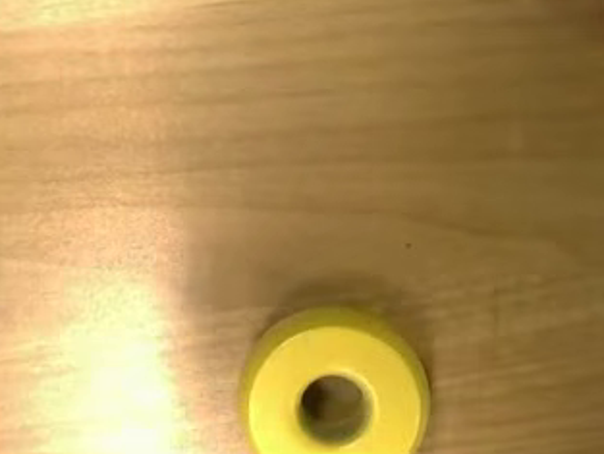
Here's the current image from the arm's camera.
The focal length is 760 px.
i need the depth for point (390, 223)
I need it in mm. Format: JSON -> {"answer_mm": 202}
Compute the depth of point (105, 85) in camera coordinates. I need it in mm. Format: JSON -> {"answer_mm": 199}
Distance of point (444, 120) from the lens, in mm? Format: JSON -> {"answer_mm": 200}
